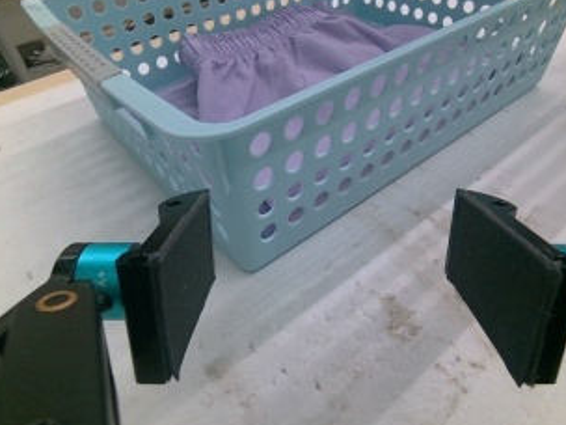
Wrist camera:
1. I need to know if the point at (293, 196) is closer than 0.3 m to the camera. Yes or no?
yes
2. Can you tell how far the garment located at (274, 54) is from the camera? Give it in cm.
roughly 29 cm
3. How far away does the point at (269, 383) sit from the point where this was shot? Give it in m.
roughly 0.15 m
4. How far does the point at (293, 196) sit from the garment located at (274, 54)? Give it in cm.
roughly 16 cm
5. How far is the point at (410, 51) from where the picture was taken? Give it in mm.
roughly 161 mm
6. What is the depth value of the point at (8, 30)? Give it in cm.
roughly 144 cm
